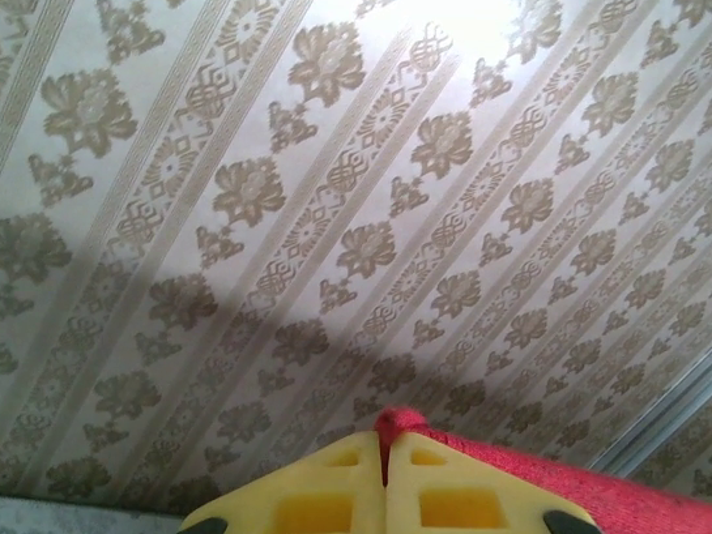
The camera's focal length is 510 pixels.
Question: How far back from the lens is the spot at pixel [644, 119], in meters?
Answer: 0.555 m

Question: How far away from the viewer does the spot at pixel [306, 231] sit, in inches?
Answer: 20.2 in

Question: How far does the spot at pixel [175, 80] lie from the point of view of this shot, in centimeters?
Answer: 40.8 cm

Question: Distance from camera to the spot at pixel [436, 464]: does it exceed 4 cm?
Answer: yes

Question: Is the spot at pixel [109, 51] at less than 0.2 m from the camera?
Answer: no

